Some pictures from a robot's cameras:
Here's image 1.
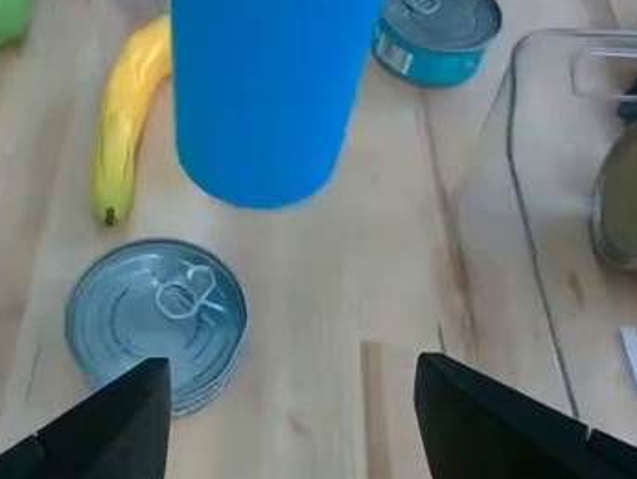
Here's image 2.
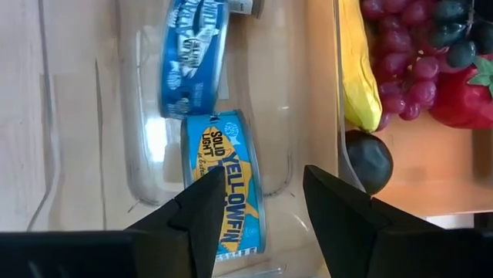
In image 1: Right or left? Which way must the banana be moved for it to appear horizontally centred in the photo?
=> Right.
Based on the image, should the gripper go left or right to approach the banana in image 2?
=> Right.
